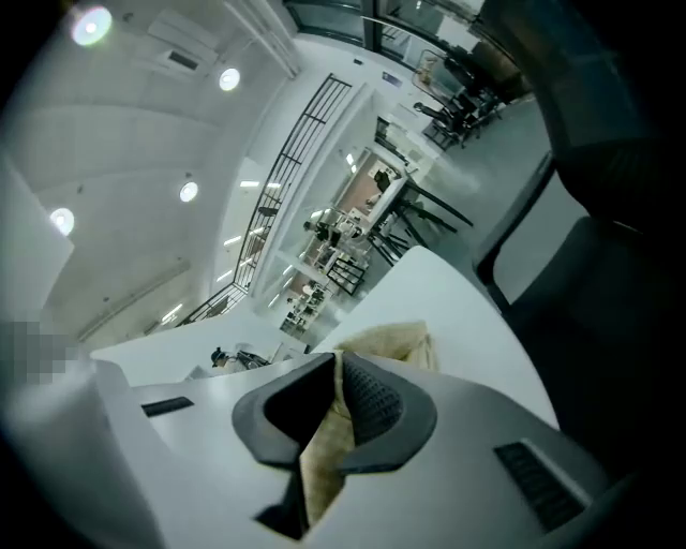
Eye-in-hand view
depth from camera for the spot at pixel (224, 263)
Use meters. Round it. ~7.77 meters
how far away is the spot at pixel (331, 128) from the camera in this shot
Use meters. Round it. ~3.28 meters
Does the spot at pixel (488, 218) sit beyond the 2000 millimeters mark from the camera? no
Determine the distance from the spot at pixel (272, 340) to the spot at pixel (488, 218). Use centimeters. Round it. ~452 centimeters
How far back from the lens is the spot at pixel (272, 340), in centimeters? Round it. ~369 centimeters
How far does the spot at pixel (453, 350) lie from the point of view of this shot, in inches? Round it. ~6 inches
